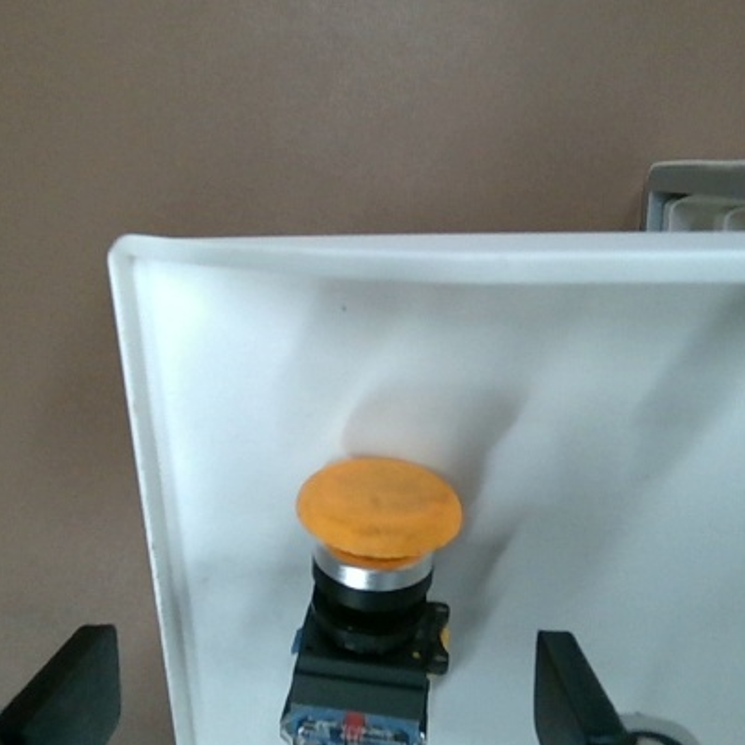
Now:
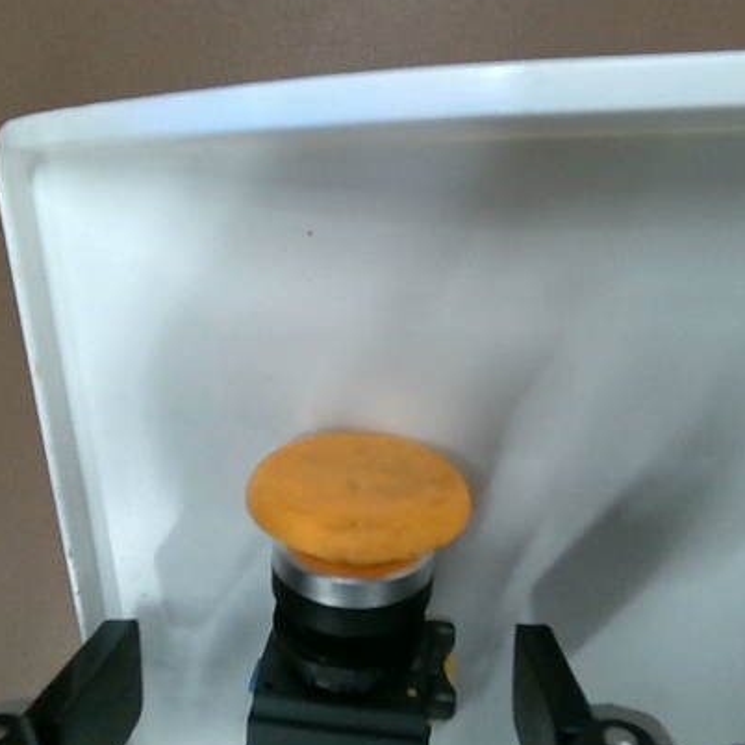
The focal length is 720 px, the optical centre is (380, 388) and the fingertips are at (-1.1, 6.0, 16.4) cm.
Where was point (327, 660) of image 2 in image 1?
[353, 629]
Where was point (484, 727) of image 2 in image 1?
[468, 679]
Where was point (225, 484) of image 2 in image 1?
[275, 491]
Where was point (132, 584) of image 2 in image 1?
[198, 568]
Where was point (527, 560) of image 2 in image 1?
[501, 554]
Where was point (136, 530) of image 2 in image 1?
[204, 527]
